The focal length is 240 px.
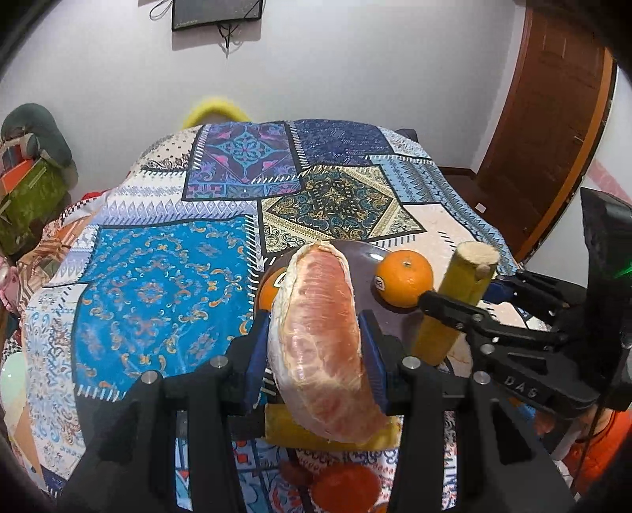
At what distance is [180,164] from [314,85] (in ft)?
3.239

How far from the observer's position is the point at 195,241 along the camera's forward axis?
293 mm

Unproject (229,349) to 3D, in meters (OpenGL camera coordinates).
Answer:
(-0.034, -0.037, -0.085)

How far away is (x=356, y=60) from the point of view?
37.39 inches

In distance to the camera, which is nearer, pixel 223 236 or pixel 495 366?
pixel 495 366

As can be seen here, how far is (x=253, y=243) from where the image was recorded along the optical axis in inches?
11.85

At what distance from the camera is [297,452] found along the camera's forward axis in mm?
148

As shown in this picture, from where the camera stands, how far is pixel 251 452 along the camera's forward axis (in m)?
0.143

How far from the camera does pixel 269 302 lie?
182 millimetres

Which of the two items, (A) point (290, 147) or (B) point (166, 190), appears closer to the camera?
(B) point (166, 190)

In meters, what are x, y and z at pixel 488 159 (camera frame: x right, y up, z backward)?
(1.466, 0.812, -1.578)

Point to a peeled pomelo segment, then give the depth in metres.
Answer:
(319, 347), 0.093 metres

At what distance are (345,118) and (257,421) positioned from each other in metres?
1.403

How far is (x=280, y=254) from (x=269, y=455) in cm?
22.4

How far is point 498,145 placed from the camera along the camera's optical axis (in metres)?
1.432

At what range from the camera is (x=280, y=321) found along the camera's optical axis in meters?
0.098

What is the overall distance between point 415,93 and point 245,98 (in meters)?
1.005

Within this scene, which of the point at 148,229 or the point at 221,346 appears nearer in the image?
the point at 221,346
